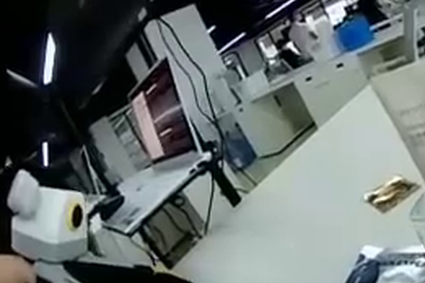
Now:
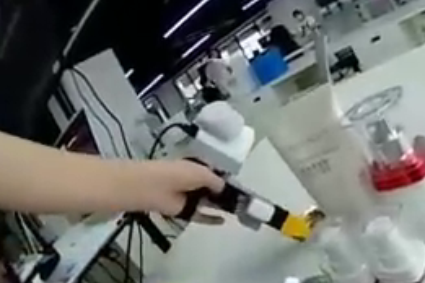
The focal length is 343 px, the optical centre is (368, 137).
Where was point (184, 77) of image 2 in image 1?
[267, 37]
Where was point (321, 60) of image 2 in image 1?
[409, 33]
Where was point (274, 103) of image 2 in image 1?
[357, 70]
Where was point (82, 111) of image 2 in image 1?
[165, 60]
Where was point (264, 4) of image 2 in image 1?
out of view
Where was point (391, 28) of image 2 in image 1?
out of view
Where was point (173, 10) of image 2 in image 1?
out of view
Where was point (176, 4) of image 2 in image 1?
out of view
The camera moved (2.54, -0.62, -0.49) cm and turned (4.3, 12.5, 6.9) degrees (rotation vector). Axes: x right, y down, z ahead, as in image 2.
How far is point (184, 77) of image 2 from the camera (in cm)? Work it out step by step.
Match in image 1: (267, 37)
Lens distortion: too large to triangulate
Estimated depth: about 497.7 cm
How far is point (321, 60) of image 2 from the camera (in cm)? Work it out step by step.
Match in image 1: (409, 33)
Lens distortion: small
With the camera's turn undone = (409, 33) rotated by (-4.3, -12.5, -6.9) degrees = (323, 61)
Disparity in x = 323 - 321 = 2 px, too small to triangulate
Estimated depth: about 235.3 cm
